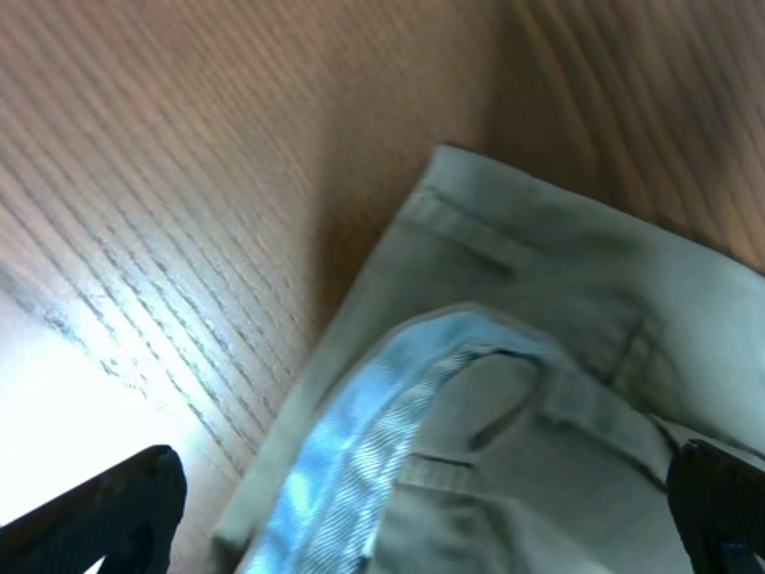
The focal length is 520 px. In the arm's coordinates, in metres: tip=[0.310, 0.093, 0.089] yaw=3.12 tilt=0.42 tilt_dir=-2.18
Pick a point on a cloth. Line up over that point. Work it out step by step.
Cloth: at (698, 351)
Where the gripper would land: (358, 349)
Offset right in the image: about 0.150 m
Offset up in the image: about -0.008 m
Image right, in the arm's axes = (cos(yaw), sin(yaw)) = (cos(3.12), sin(3.12)) = (-1.000, 0.022)
Image up, in the arm's axes = (-sin(yaw), cos(yaw)) = (-0.022, -1.000)
Move = offset right * image right + offset up * image up = 0.150 * (-1.000, 0.022) + (-0.008) * (-0.022, -1.000) = (-0.150, 0.011) m
Goal = tip + move = (0.310, 0.093) + (-0.150, 0.011) = (0.160, 0.104) m
Length of the move = sqrt((-0.150)^2 + 0.011^2) = 0.150 m
Lined up to begin with (within 0.02 m)? 0.150 >= 0.02, so no
